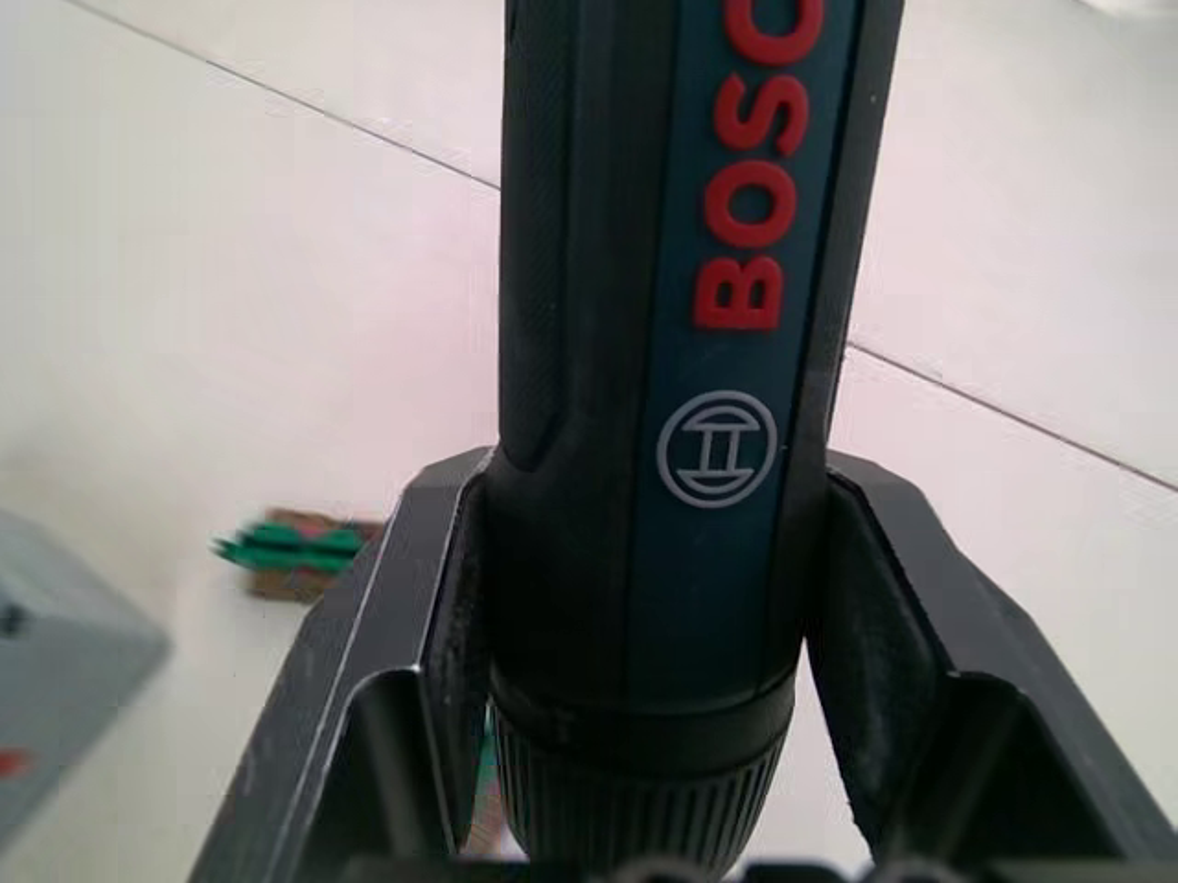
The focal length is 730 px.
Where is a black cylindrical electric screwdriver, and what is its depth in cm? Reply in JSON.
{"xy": [692, 138], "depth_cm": 5.8}
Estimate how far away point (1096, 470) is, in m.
0.226
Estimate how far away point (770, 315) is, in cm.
6.3
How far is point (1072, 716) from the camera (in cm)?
5.6
